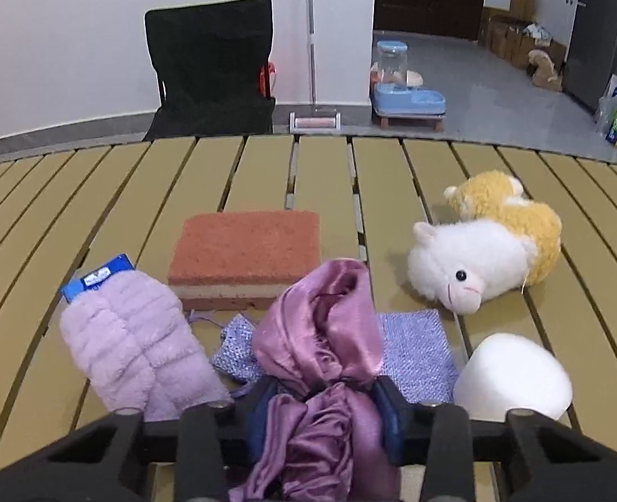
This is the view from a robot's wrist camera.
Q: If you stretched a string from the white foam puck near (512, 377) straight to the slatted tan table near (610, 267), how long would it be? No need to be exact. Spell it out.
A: Twenty-one centimetres
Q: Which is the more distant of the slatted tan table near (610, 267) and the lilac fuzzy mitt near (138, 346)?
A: The slatted tan table
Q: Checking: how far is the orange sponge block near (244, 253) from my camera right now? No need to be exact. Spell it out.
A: Twenty-six centimetres
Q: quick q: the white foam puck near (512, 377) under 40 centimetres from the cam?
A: Yes
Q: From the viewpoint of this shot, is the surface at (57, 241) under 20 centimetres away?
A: No
